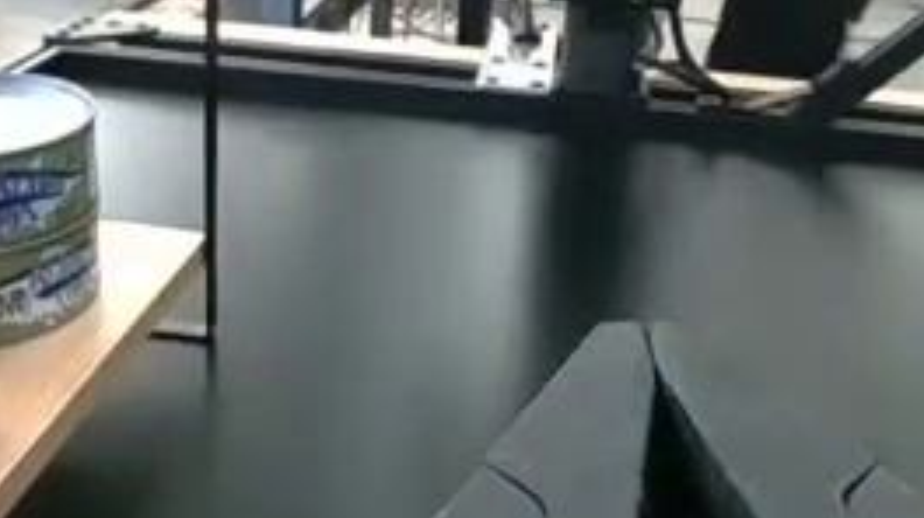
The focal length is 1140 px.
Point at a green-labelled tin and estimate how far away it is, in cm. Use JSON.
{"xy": [33, 281], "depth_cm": 35.5}
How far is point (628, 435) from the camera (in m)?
0.079
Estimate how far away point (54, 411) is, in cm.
32.6
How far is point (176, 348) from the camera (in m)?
0.446
